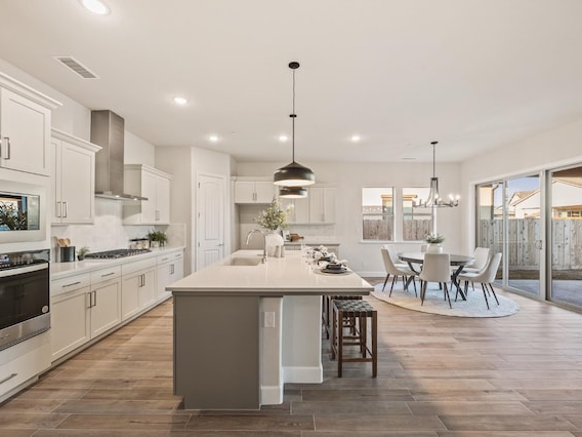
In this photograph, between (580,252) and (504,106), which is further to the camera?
(580,252)

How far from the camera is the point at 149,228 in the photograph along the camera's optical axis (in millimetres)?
5582

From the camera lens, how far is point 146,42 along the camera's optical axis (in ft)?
8.31

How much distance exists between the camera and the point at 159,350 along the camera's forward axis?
10.6ft

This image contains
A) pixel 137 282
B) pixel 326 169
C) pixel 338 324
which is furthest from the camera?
pixel 326 169

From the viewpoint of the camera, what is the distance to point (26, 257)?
2.36m

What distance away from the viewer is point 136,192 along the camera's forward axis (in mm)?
4733

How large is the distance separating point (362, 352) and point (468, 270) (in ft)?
12.2

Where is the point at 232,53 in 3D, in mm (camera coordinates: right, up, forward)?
(-527, 1464, 2719)

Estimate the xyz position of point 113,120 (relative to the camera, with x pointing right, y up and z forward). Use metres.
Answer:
(-2.43, 1.34, 4.16)

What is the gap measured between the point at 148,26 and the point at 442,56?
8.14 feet

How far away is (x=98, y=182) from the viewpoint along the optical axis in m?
4.06

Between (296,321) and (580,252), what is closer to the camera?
(296,321)

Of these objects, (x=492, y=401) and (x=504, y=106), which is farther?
(x=504, y=106)

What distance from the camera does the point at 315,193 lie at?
718 centimetres

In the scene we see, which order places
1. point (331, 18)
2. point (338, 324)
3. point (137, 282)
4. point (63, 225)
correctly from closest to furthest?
point (331, 18) → point (338, 324) → point (63, 225) → point (137, 282)

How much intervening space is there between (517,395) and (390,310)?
7.41 feet

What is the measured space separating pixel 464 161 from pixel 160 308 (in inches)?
288

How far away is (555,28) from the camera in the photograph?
2.34m

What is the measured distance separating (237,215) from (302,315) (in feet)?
16.2

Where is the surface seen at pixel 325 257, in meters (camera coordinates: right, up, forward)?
(0.36, -0.42, 3.26)

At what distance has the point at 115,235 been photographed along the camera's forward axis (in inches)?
180

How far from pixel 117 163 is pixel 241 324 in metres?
3.33
